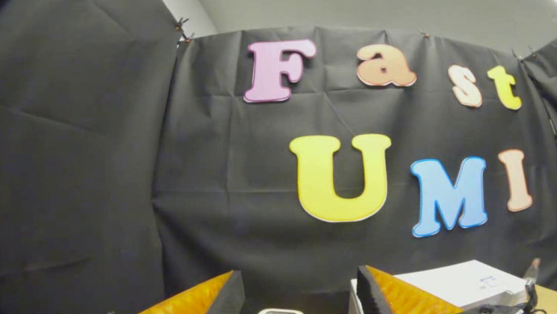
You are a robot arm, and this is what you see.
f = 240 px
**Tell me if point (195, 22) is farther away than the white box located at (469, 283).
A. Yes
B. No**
A

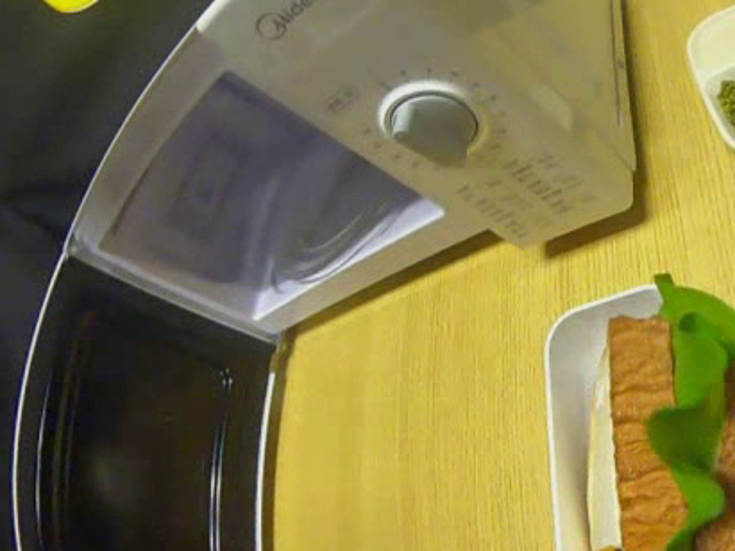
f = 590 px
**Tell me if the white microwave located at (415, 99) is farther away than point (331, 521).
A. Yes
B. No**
B

